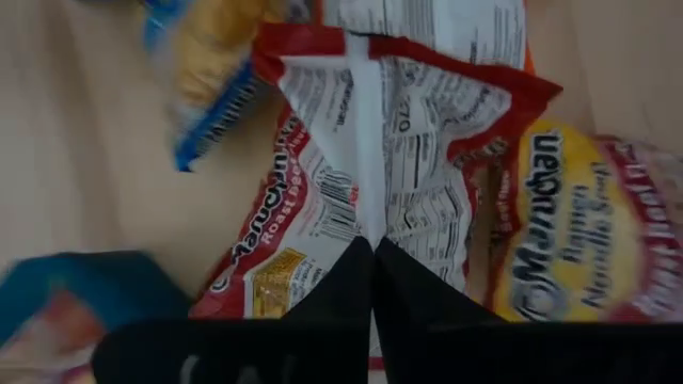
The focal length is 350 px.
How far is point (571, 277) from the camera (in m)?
0.14
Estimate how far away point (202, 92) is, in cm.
15.1
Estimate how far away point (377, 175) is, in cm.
10.4
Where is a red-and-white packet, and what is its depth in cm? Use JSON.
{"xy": [403, 113], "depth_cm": 11.2}
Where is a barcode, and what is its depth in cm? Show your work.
Pixel: (335, 182)
Edge pixels: (336, 171), (339, 239)
Span in pixels = √((339 - 336)² + (239 - 171)²) = 68 px
Actual span ≈ 2.4 cm
Depth = focal length · actual span / span in pixels = 350 · 2.4 / 68 = 12.4 cm
